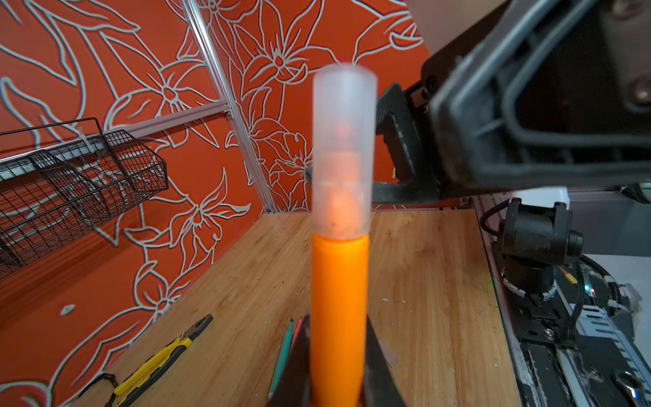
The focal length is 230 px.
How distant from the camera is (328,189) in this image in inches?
2.00

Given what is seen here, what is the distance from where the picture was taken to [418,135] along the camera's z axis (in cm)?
13.7

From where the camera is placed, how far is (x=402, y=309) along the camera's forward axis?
16.13 inches

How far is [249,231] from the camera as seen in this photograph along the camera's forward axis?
806 millimetres

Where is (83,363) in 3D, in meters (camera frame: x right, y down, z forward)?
(-0.502, 0.318, 0.462)

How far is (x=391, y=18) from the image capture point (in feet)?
1.77

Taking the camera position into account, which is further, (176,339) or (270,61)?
(270,61)

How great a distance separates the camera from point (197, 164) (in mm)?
699

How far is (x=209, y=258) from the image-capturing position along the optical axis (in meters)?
0.72

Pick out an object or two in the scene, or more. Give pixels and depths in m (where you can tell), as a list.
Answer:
- orange pen (340, 299): 0.055 m
- translucent pen cap (343, 148)

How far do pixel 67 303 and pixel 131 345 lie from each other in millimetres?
159

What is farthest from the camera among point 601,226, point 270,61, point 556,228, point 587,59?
point 270,61

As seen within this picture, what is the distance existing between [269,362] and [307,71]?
664 millimetres

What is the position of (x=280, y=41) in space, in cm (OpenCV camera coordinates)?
(-14.6, -41.2, 65.1)

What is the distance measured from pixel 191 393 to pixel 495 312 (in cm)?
51.4

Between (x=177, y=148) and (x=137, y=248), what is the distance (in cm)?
26.5

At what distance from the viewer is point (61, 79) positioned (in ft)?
1.47

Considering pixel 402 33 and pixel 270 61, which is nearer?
pixel 402 33
